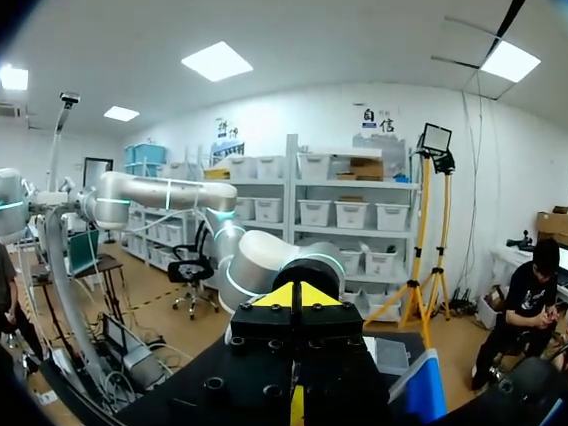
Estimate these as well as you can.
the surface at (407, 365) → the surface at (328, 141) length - 7 feet
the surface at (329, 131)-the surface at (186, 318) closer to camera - the surface at (186, 318)
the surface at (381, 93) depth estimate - 7 feet
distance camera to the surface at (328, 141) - 7 feet
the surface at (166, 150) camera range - 11 feet
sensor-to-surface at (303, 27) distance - 4 feet
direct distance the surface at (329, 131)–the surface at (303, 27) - 4 feet
